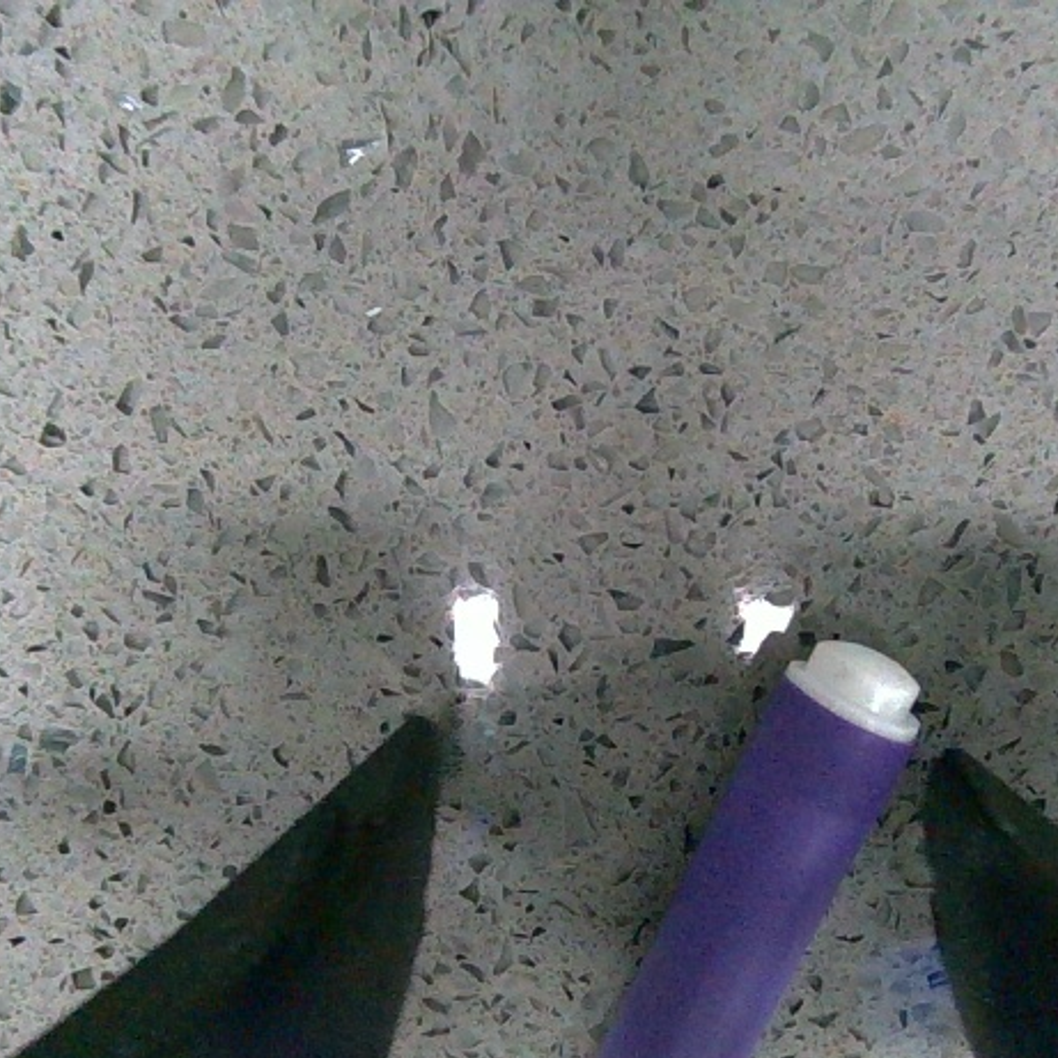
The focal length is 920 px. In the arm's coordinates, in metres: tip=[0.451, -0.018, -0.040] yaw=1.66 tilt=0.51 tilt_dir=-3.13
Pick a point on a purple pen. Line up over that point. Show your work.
Purple pen: pixel (829, 751)
Going straight down, the gripper lands at: (672, 752)
Error right in the picture ≈ 0.014 m
Error up in the picture ≈ 0.003 m
Picture right, in the arm's axes = (cos(yaw), sin(yaw)) = (cos(1.66), sin(1.66)) = (-0.089, 0.996)
Picture up, in the arm's axes = (-sin(yaw), cos(yaw)) = (-0.996, -0.089)
Move = error right × picture right + error up × picture up = 0.014 × (-0.089, 0.996) + 0.003 × (-0.996, -0.089) = (-0.004, 0.014) m
Goal = tip + move = (0.451, -0.018) + (-0.004, 0.014) = (0.447, -0.004) m
Distance to move = √((-0.004)² + 0.014²) = 0.015 m
Lined up before the move (within 0.02 m)? 0.015 < 0.02, so yes
